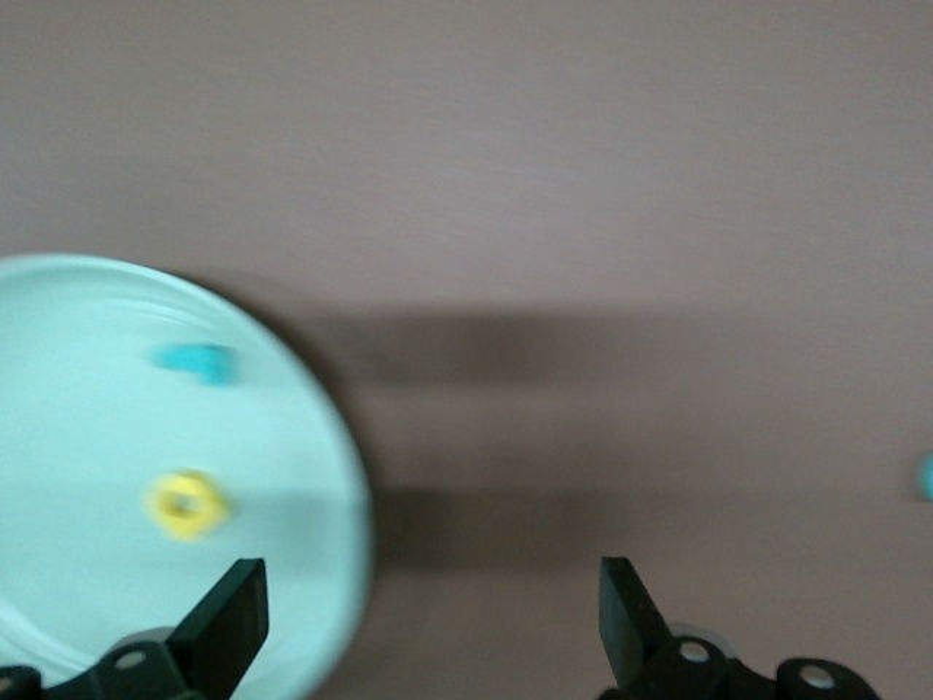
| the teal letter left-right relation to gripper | Left |
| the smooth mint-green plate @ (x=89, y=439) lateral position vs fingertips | Left by 143 millimeters |
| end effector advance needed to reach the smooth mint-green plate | 62 millimeters |
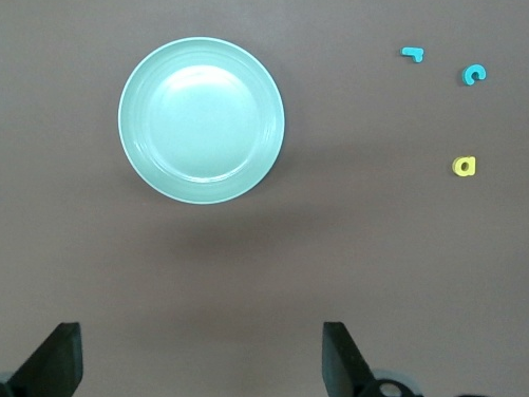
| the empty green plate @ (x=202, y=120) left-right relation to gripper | Left |
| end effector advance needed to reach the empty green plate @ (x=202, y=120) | 349 millimeters |
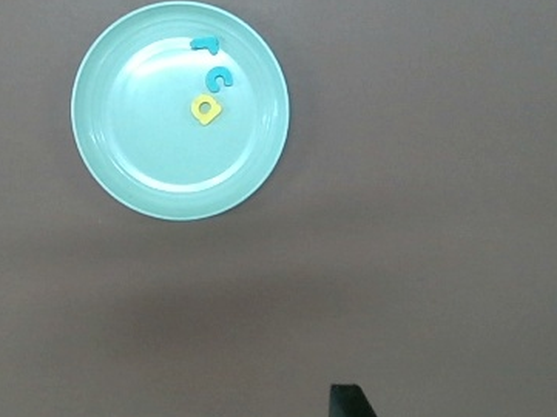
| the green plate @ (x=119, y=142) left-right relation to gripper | Left |
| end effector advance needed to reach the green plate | 406 millimeters |
